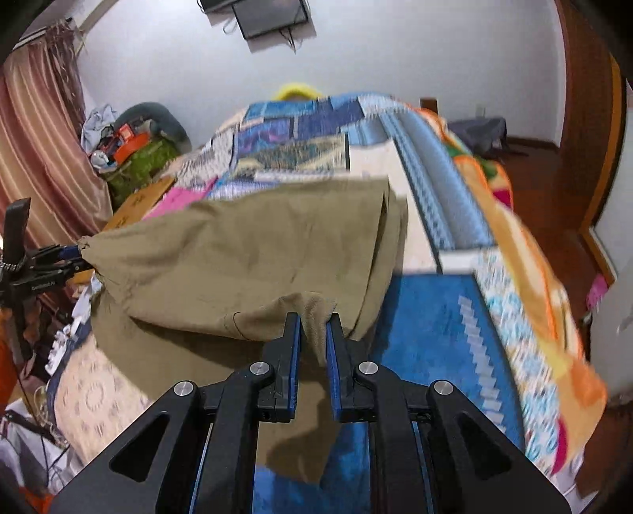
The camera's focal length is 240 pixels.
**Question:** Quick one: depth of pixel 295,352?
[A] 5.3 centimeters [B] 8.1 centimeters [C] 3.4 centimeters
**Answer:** [B]

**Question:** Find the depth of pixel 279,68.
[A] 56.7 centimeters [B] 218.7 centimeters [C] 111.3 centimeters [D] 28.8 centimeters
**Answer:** [C]

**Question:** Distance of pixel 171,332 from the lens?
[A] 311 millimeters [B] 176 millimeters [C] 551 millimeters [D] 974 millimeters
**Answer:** [B]

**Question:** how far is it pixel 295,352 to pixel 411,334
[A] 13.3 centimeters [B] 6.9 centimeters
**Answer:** [A]

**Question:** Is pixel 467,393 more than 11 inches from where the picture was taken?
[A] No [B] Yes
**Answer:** [A]

